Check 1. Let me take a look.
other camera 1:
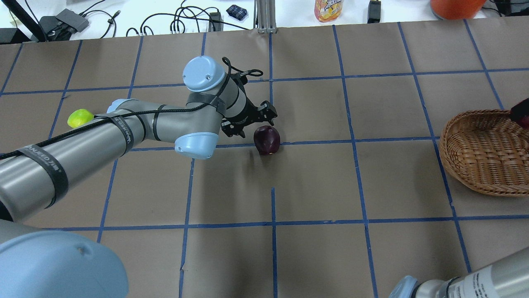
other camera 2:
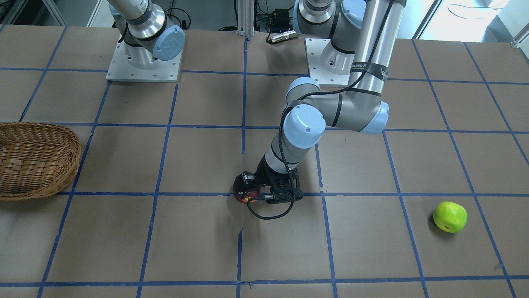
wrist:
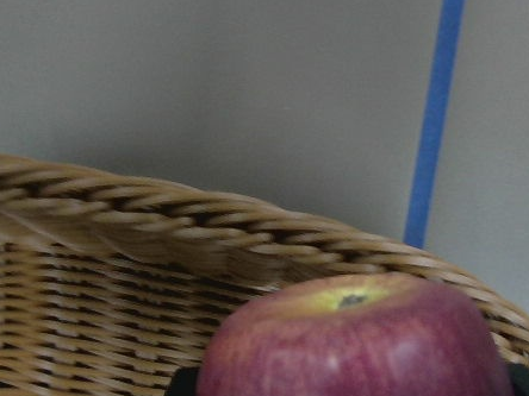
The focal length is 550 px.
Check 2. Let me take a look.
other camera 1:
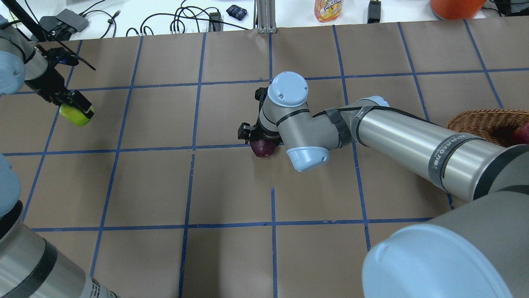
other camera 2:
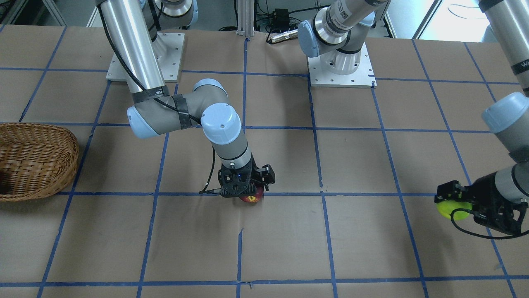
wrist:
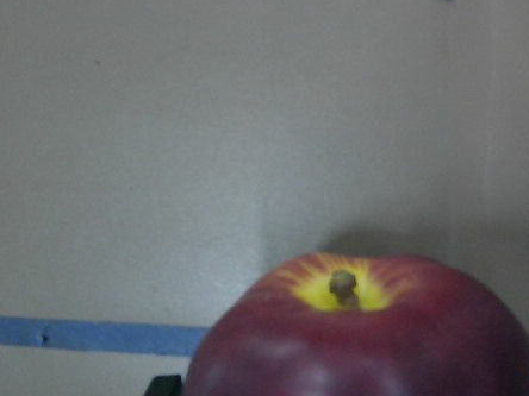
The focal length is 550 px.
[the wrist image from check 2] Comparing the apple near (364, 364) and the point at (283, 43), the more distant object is the point at (283, 43).
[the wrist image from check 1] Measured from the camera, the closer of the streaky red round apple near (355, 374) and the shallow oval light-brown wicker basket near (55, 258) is the streaky red round apple.
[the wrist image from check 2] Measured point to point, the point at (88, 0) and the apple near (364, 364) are 141 mm apart.
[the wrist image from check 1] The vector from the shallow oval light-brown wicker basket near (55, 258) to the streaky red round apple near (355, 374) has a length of 143 mm.
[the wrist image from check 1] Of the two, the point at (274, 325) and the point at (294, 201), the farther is the point at (294, 201).
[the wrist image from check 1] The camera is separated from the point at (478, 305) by 175 mm.
